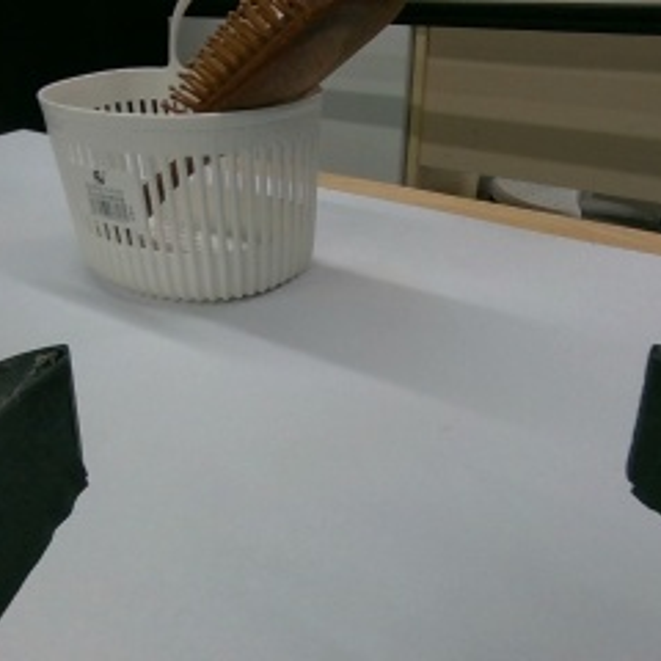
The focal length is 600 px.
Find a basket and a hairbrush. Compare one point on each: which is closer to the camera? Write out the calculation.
Basket: pixel (188, 185), depth ≈ 28.7 cm
Hairbrush: pixel (282, 42), depth ≈ 24.6 cm
Comparison: 24.6 < 28.7
Answer: hairbrush
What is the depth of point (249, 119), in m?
0.275
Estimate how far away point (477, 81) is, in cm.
135.8
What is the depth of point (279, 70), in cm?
25.9
